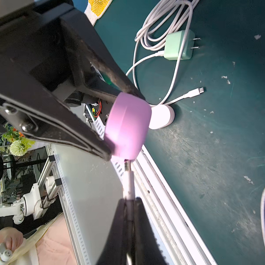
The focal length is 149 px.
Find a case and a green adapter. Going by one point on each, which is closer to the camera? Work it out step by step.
Case: at (128, 124), depth: about 8.7 cm
Green adapter: at (178, 46), depth: about 26.1 cm
Comparison: 8.7 < 26.1
Closer: case
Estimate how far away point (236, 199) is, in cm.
22.9
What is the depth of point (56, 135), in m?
0.107
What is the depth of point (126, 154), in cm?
9.2
